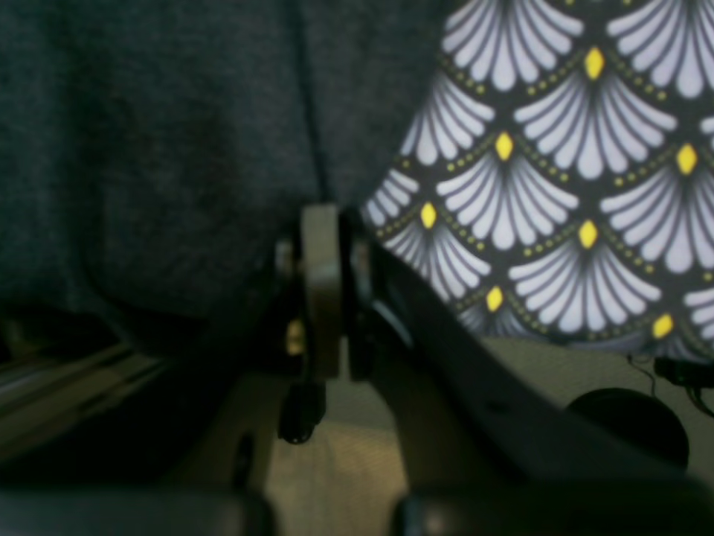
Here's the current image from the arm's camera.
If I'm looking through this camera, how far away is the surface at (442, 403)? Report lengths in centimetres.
6 centimetres.
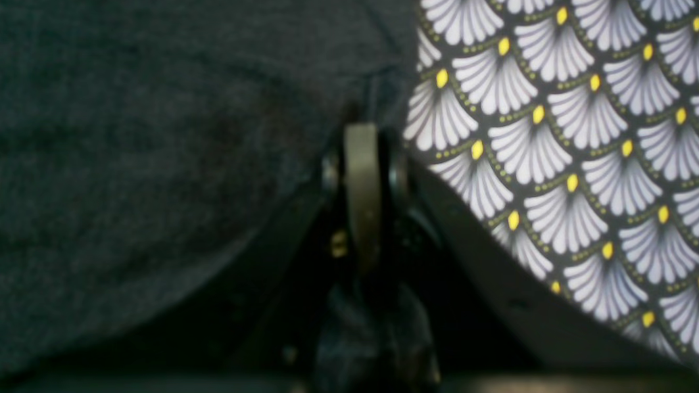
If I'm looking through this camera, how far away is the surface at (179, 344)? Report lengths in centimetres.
5 centimetres.
